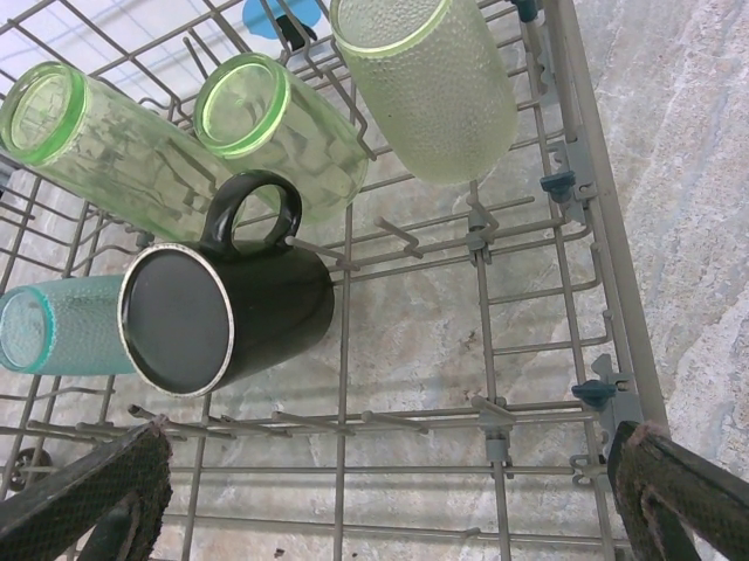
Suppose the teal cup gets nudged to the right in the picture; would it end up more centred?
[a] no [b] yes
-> b
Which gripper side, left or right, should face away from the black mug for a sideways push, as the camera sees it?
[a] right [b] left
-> a
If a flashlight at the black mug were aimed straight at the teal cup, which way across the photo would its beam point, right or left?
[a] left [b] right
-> a
